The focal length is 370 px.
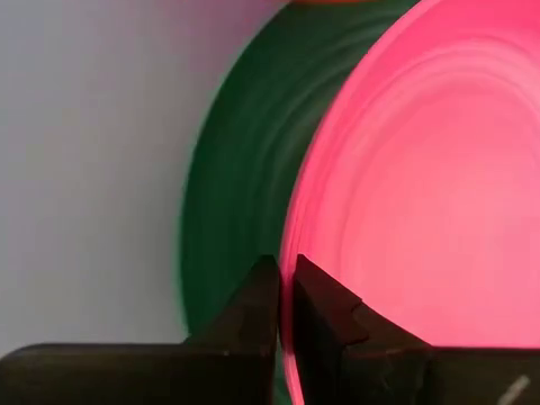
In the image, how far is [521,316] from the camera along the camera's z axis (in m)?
0.162

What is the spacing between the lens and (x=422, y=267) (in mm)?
142

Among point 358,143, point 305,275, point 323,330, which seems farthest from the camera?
point 358,143

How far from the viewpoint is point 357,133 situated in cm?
12.6

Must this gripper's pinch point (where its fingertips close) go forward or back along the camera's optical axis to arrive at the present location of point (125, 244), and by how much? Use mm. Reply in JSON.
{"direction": "forward", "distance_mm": 32}

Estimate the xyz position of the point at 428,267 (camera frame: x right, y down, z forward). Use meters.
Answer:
(0.060, 0.025, 0.143)

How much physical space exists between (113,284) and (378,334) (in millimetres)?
113

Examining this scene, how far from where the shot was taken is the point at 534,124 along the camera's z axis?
154 millimetres

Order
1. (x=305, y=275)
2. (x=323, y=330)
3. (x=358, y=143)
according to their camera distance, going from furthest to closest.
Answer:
(x=358, y=143) > (x=305, y=275) > (x=323, y=330)

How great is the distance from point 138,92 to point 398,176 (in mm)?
106

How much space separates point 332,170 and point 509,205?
0.272ft

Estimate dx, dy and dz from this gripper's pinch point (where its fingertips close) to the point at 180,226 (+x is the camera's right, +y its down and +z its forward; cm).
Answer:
(-4.0, -1.0, 3.9)

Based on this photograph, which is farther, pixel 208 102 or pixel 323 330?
pixel 208 102

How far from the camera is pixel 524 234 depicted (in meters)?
0.159

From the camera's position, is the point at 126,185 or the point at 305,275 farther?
the point at 126,185

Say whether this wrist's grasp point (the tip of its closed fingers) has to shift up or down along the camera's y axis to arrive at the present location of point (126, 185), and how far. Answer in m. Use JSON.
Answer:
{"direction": "up", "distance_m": 0.027}

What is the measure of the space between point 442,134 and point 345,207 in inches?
1.89

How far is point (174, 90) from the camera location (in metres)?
0.149

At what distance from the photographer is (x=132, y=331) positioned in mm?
142

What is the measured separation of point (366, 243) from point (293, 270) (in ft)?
0.160

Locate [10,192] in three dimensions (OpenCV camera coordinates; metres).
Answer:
(-0.098, -0.004, 0.130)

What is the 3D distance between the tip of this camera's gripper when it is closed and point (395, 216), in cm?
5.3

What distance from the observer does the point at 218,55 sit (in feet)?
0.509

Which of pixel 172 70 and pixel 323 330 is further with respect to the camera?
pixel 172 70

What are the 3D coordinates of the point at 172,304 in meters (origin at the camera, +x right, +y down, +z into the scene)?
(-0.040, 0.042, 0.148)

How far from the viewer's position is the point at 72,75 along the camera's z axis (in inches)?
5.39

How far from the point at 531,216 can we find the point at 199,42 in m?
0.158
